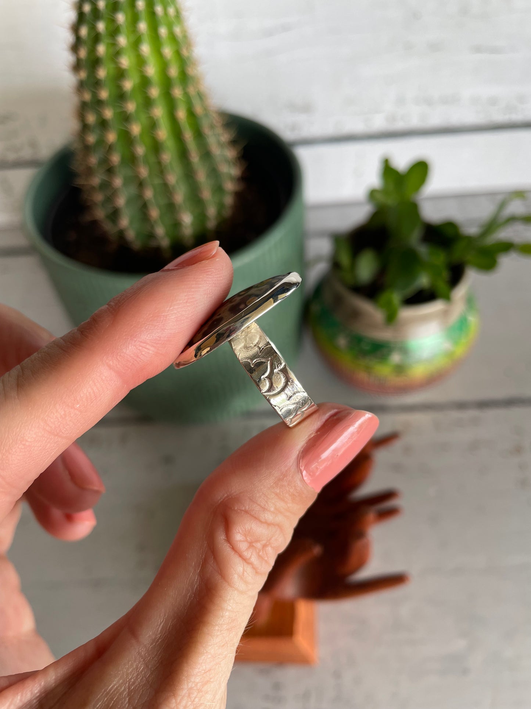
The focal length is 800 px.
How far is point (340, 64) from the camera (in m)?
0.412
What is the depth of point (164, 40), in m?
0.304
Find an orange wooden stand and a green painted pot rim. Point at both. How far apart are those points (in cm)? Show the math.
Orange wooden stand: at (282, 635), depth ≈ 34.8 cm
Green painted pot rim: at (235, 256), depth ≈ 32.5 cm
Gap in the image plane ≈ 16.2 cm
Depth gap = 34.8 − 32.5 = 2.3 cm
Straight-line distance = √(gap in the image plane² + depth gap²) = √(16.2² + 2.3²) = 16.4 cm
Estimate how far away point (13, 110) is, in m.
0.427
